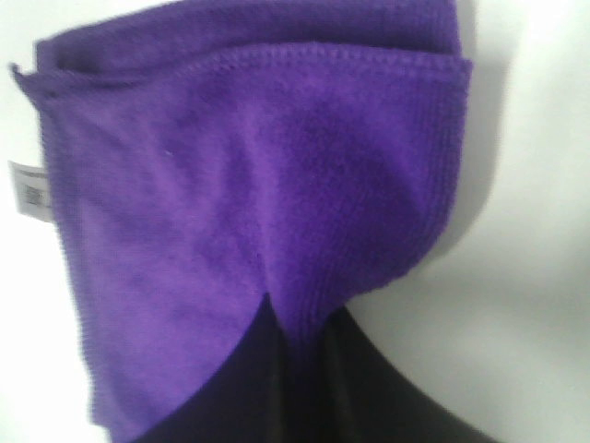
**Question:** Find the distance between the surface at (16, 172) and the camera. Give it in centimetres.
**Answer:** 22.2 centimetres

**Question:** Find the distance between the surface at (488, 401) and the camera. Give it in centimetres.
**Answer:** 12.8 centimetres

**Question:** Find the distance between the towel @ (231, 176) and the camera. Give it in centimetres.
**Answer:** 14.5 centimetres

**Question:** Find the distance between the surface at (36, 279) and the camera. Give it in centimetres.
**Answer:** 22.7 centimetres

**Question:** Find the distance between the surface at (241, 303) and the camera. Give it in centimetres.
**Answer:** 15.2 centimetres

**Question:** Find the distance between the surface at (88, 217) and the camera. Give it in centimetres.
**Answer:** 18.7 centimetres

